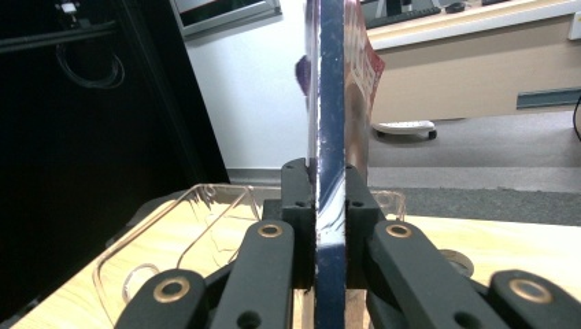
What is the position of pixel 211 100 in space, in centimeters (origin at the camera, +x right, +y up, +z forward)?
(-46.4, 37.6, 176.7)

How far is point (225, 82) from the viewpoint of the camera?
1671 mm

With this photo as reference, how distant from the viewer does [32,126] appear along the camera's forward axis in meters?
1.16

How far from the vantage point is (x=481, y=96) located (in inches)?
46.68

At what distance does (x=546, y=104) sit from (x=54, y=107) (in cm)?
194.4

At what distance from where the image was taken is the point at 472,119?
6.000ft

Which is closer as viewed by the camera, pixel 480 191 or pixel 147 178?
pixel 480 191

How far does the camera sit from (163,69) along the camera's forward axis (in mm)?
1496

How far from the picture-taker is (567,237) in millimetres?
330

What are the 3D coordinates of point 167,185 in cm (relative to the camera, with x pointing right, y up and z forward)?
(-69.6, -12.3, 169.6)

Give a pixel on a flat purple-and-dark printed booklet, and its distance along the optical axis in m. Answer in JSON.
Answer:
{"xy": [332, 137], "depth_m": 0.074}

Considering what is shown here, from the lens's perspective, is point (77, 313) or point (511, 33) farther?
point (511, 33)

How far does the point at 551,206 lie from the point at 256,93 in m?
1.39

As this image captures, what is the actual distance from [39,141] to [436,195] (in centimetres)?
167.4

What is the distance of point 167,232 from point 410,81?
121.5 centimetres

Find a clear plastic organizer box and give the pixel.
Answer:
(206, 211)

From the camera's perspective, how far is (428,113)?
4.276 ft

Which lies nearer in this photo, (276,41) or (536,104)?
(536,104)

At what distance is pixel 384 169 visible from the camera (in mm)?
1600
